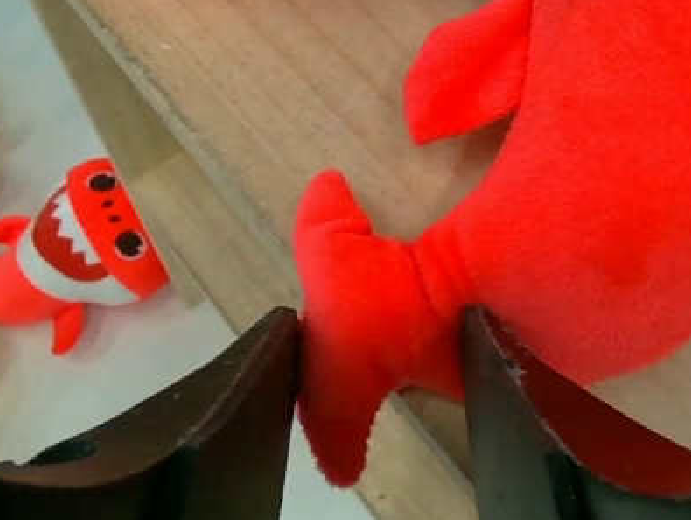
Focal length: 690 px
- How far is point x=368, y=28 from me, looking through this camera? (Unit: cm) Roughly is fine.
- Approx. 20cm
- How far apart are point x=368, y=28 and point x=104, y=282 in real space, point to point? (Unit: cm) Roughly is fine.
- Approx. 41cm
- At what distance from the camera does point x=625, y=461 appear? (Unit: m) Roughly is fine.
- Approx. 0.07m
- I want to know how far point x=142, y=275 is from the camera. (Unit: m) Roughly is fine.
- Approx. 0.56m
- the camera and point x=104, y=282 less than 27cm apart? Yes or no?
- No
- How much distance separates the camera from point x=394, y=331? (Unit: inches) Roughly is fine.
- Approx. 6in
